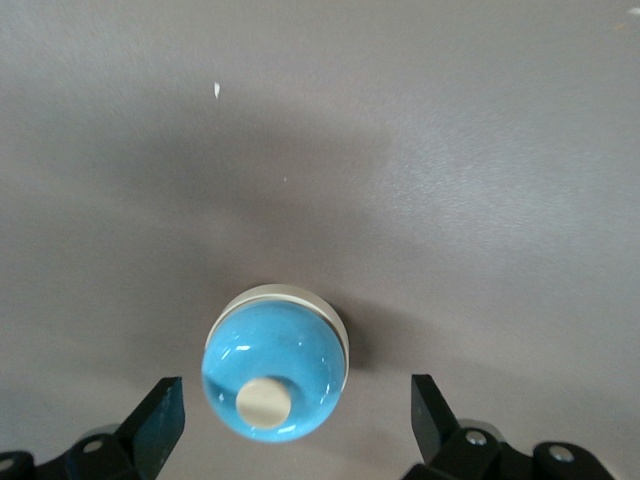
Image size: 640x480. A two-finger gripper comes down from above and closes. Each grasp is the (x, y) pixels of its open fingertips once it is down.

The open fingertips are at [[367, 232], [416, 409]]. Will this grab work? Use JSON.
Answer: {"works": false, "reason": "misses"}

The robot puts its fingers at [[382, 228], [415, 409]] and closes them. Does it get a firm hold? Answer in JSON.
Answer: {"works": false, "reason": "misses"}

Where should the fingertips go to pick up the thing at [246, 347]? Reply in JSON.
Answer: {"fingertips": [[190, 324], [369, 378]]}

